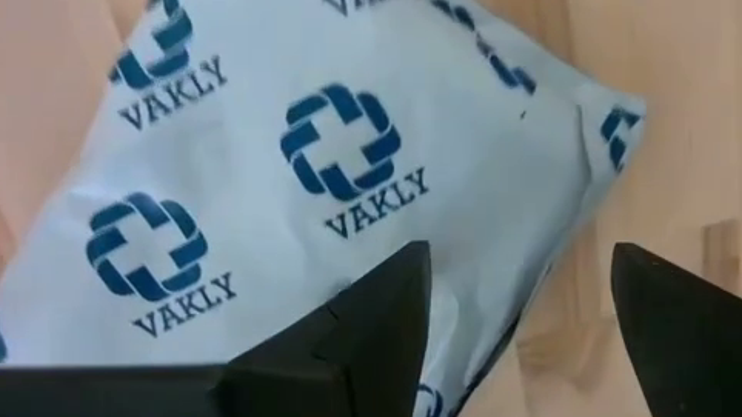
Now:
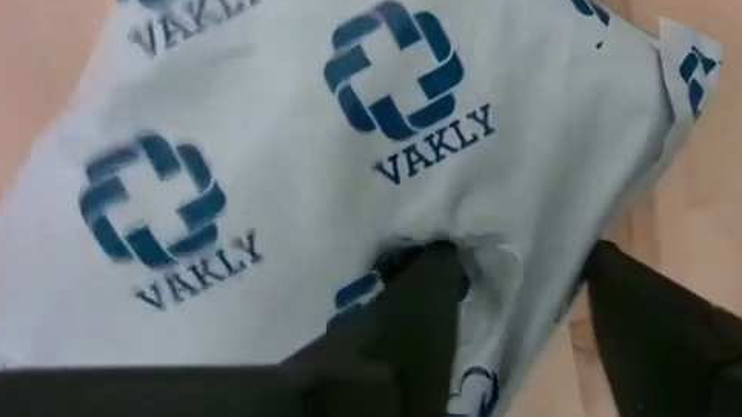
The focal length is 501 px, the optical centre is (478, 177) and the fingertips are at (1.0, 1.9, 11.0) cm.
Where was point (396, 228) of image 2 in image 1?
[347, 274]
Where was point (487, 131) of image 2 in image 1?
[422, 190]
